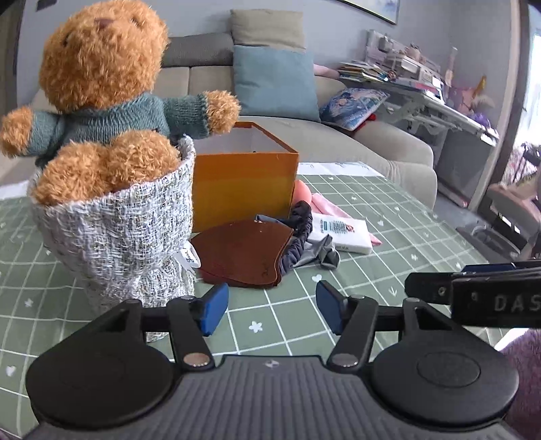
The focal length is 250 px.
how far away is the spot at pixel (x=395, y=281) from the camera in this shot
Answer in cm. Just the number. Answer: 31.0
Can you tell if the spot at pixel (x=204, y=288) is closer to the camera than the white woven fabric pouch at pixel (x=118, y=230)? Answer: no
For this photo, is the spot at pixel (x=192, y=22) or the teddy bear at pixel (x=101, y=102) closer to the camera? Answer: teddy bear at pixel (x=101, y=102)
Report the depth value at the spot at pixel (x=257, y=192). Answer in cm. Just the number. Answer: 34.5
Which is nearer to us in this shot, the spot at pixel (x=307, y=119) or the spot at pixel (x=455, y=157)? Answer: spot at pixel (x=307, y=119)
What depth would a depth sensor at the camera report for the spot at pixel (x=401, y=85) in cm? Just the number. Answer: 101.1
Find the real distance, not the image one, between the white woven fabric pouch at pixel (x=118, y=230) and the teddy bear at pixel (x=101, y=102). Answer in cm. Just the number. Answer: 9.6
